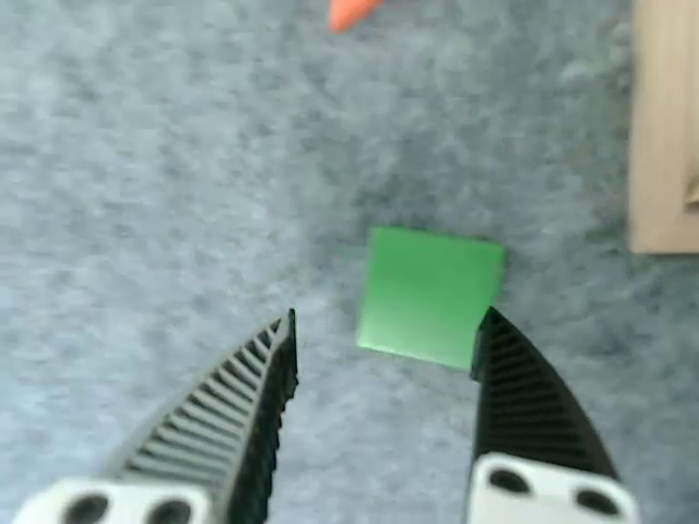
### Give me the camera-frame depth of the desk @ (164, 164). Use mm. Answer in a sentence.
The estimated depth of the desk @ (164, 164) from the camera is 145mm.

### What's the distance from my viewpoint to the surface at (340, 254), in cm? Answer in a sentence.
The surface at (340, 254) is at a depth of 14.3cm.

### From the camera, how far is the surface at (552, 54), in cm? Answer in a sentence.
Along the camera's viewing axis, the surface at (552, 54) is 12.2cm out.

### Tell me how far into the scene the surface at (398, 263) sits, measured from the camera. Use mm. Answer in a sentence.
The range from the camera to the surface at (398, 263) is 134mm.

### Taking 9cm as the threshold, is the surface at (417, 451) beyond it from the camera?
Yes.

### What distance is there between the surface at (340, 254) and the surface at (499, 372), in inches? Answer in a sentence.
The estimated distance from the surface at (499, 372) to the surface at (340, 254) is 2.3in.

